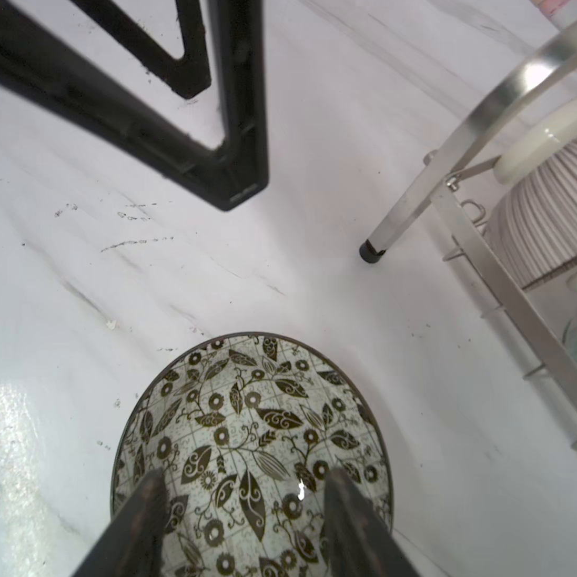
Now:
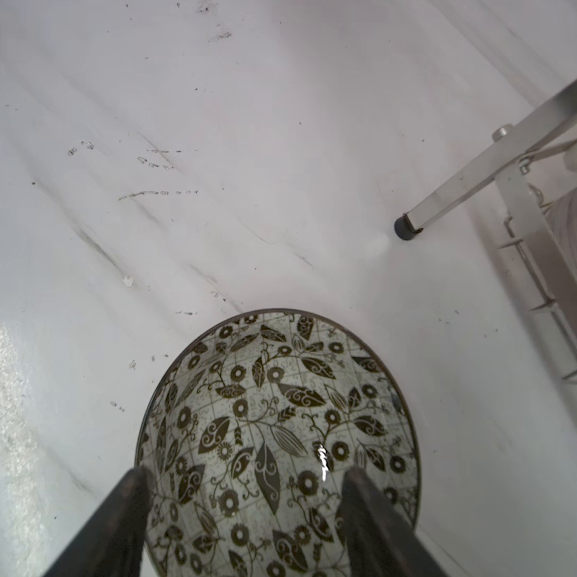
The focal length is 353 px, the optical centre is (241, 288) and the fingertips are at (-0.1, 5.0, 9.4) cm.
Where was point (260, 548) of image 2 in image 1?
[246, 576]
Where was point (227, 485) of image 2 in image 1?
[212, 515]
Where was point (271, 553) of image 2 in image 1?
out of view
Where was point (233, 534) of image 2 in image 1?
[219, 564]
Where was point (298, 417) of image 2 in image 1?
[278, 440]
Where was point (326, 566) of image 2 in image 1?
out of view
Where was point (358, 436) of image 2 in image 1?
[336, 452]
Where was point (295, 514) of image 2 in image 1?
[281, 539]
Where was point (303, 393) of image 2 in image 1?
[280, 415]
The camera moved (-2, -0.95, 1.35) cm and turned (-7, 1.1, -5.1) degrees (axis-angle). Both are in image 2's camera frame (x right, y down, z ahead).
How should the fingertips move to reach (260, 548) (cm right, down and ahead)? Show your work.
Same point in image 1: (246, 576)
Lens distortion: small
Without the rotation = (246, 576) rotated by (7, -1.1, 5.1) degrees = (217, 510)
Disparity in x = 217 - 260 = -43 px
Pixels from centre = 217 - 241 = -24 px
Depth = (focal length · move right - pixels from centre · move ahead) / disparity = (353 · (-2) - (-24) · 1.35) / (-43) = (-706 - (-32.4)) / (-43) = -673.6 / (-43) = 15.7 cm
Right of the camera ≈ 0.9 cm
Down from the camera ≈ 10.9 cm
Offset = (right, down, depth) - fingertips = (0.9, 10.9, 15.7) - (-0.1, 5.0, 9.4) = (1.0, 5.9, 6.3) cm
If I closed now, would that point be between the fingertips? no
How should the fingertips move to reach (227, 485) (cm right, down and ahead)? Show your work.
Same point in image 1: (212, 515)
Lens distortion: small
Without the rotation = (212, 515) rotated by (7, -1.1, 5.1) degrees = (190, 455)
Disparity in x = 190 - 227 = -37 px
Pixels from centre = 190 - 241 = -51 px
Depth = (focal length · move right - pixels from centre · move ahead) / disparity = (353 · (-2) - (-51) · 1.35) / (-37) = (-706 - (-68.85)) / (-37) = -637.15 / (-37) = 17.2 cm
Right of the camera ≈ -0.7 cm
Down from the camera ≈ 9.0 cm
Offset = (right, down, depth) - fingertips = (-0.7, 9.0, 17.2) - (-0.1, 5.0, 9.4) = (-0.6, 4.0, 7.8) cm
If I closed now, would that point be between the fingertips? no
